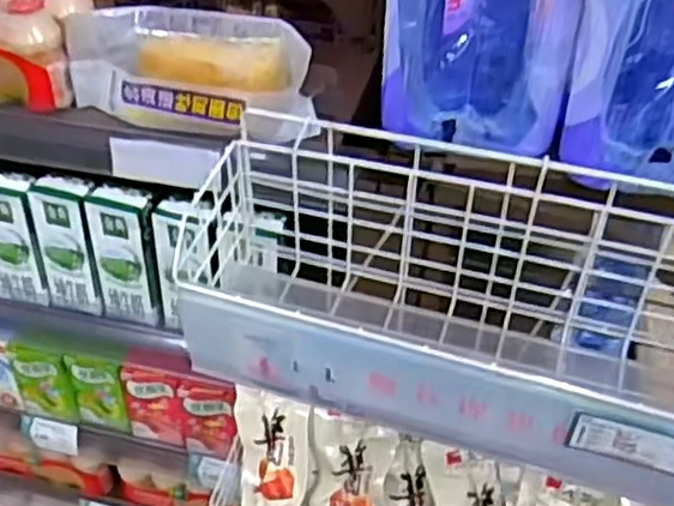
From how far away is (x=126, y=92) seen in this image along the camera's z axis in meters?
0.668

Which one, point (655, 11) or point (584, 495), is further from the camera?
point (584, 495)

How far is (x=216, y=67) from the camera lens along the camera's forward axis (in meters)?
0.631

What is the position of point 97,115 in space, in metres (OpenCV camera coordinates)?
(-0.208, -0.119, 0.709)

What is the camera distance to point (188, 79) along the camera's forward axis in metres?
0.640

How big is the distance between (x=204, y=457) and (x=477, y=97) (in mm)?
539

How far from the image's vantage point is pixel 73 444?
0.912 m

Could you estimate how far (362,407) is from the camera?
503 mm

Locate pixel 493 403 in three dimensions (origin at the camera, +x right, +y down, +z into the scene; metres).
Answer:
(0.087, 0.084, 0.465)

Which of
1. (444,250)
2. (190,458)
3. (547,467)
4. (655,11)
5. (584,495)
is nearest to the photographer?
(655,11)

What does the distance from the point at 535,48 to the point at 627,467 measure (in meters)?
0.238

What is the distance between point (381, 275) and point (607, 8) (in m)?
0.220

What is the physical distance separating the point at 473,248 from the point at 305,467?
24.4 centimetres

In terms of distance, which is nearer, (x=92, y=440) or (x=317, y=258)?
(x=317, y=258)

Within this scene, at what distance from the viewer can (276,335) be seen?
488mm

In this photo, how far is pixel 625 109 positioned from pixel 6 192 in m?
0.524

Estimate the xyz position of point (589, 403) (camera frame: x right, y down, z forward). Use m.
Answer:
(0.131, 0.078, 0.438)

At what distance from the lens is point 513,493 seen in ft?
2.134

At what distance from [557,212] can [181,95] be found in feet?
1.021

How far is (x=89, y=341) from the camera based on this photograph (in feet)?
2.695

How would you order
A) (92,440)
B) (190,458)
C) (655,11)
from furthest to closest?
(92,440), (190,458), (655,11)

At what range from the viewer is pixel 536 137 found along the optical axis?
0.517 meters

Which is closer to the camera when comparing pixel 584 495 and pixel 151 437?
pixel 584 495
